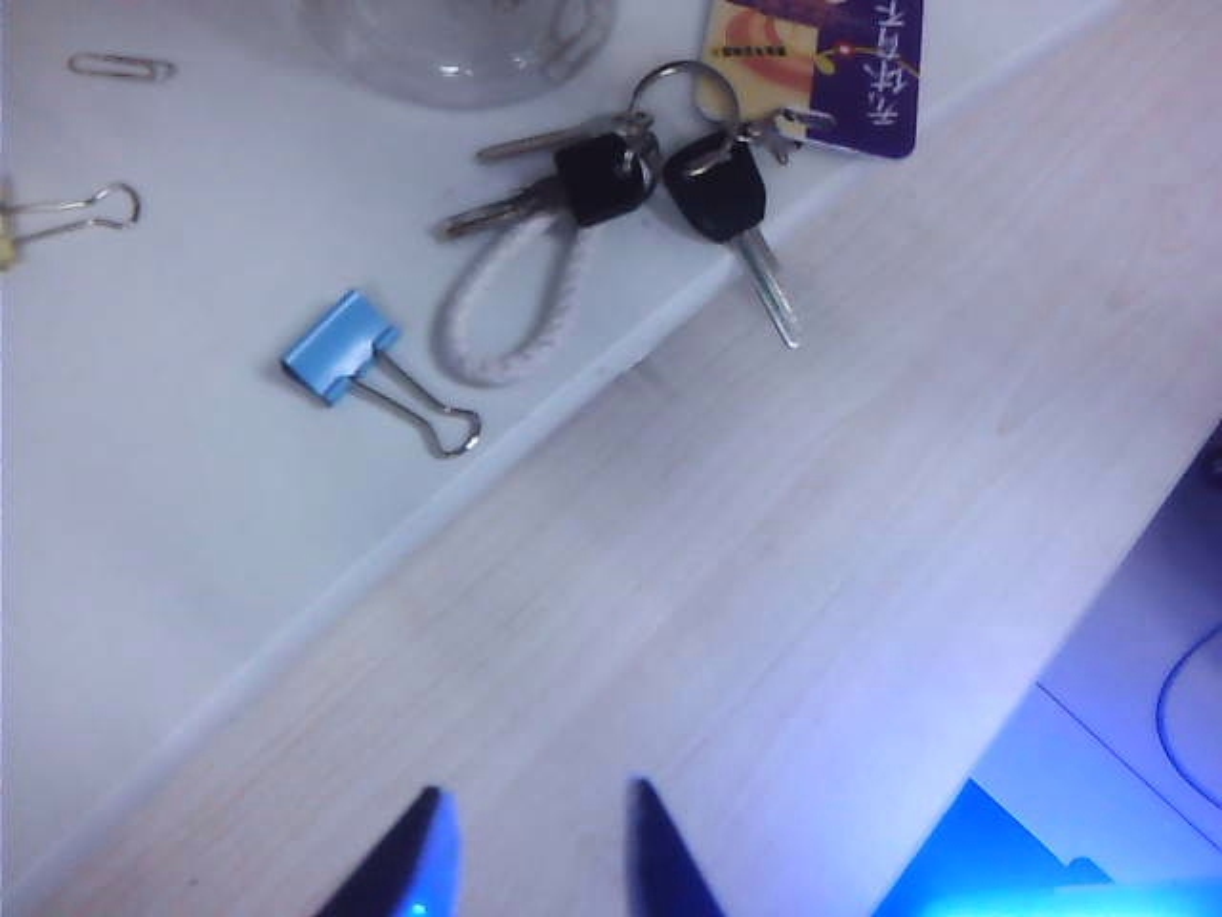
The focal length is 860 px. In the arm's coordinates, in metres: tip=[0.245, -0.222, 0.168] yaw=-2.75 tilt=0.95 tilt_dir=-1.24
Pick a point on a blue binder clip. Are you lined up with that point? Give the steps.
Blue binder clip: at (344, 346)
Where the gripper would land if lowered vertically: (537, 842)
Gap right in the picture ≈ -0.054 m
Gap up in the picture ≈ 0.108 m
Picture right, in the arm's axes = (cos(yaw), sin(yaw)) = (cos(-2.75), sin(-2.75)) = (-0.924, -0.382)
Picture up, in the arm's axes = (-sin(yaw), cos(yaw)) = (0.382, -0.924)
Move = gap right * picture right + gap up * picture up = -0.054 * (-0.924, -0.382) + 0.108 * (0.382, -0.924) = (0.091, -0.079) m
Goal = tip + move = (0.245, -0.222) + (0.091, -0.079) = (0.336, -0.301) m
Length of the move = sqrt(0.091^2 + (-0.079)^2) = 0.121 m
Lined up (within 0.02 m)? 0.121 >= 0.02, so no
